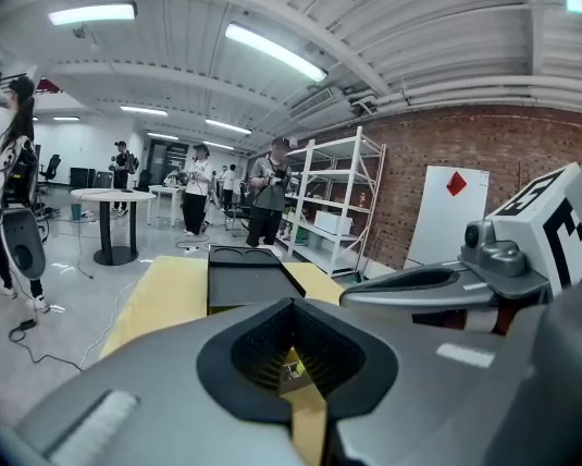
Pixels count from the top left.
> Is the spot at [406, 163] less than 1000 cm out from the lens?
yep
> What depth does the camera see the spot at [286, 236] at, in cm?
886.5
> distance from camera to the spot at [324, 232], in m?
6.123
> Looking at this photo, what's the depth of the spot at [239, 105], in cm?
825.3
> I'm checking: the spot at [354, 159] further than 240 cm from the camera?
yep
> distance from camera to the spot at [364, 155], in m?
6.067
